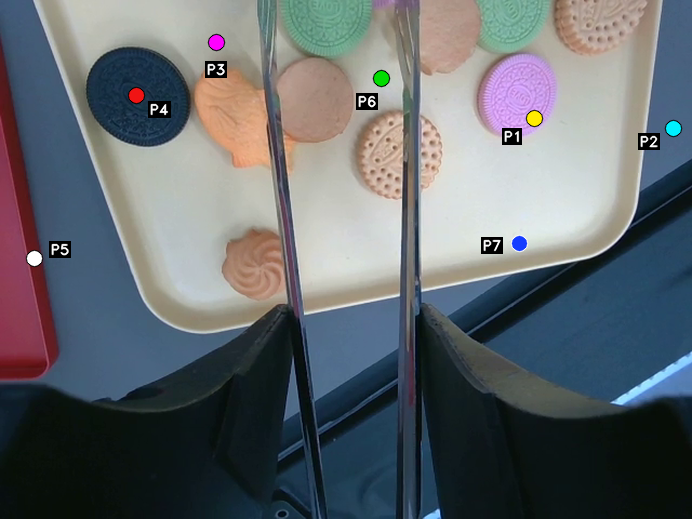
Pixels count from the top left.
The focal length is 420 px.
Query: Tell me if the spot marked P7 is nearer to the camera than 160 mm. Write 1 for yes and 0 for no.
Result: 0
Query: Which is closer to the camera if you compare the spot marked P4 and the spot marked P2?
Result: The spot marked P4.
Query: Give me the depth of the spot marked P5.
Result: 229 mm.
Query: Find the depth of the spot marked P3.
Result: 209 mm.
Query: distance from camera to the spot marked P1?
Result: 242 mm.
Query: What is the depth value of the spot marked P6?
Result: 227 mm.
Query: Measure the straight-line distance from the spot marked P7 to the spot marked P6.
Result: 138 mm.
